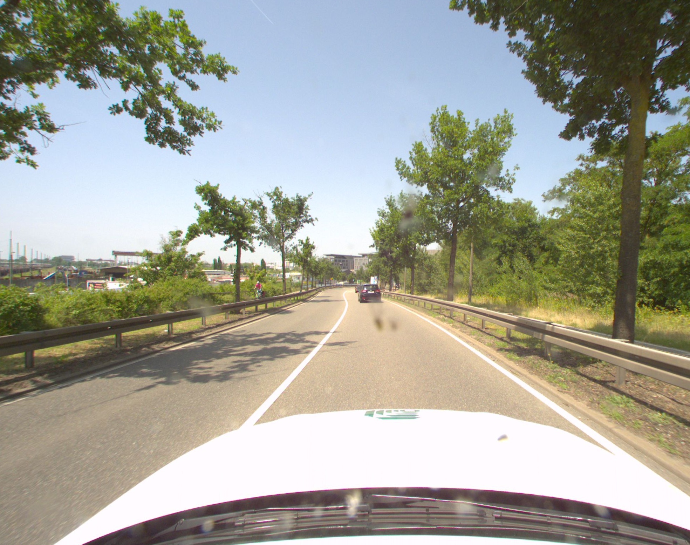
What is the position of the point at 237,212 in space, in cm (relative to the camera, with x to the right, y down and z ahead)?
(-518, -292, 1773)

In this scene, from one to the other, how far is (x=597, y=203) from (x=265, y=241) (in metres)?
23.0

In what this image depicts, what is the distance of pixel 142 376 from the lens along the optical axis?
20.9ft

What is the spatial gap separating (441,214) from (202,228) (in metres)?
11.1

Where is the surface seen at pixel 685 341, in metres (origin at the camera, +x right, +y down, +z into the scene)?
(7.93, 1.58, 6.92)

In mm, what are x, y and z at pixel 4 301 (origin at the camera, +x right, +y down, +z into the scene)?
(-8770, 779, 10108)

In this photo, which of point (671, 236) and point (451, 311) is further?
point (671, 236)

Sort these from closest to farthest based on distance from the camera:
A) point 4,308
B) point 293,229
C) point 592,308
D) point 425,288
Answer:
1. point 4,308
2. point 592,308
3. point 293,229
4. point 425,288

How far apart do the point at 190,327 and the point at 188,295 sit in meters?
8.01

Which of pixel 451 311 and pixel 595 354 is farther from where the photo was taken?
pixel 451 311

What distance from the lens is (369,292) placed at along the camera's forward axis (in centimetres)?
2726

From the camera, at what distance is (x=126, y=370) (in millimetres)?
6894

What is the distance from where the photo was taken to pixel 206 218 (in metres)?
16.9

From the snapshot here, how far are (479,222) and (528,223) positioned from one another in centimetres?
2458

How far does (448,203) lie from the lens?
15.0m

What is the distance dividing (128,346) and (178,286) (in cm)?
1155

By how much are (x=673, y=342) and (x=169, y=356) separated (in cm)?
1167

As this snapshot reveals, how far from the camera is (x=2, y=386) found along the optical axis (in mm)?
5534

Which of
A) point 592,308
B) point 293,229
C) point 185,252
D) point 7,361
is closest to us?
point 7,361

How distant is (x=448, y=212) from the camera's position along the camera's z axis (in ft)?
53.3

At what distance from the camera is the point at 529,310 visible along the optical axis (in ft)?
51.3

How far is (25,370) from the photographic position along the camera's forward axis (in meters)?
6.47

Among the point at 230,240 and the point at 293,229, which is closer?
the point at 230,240
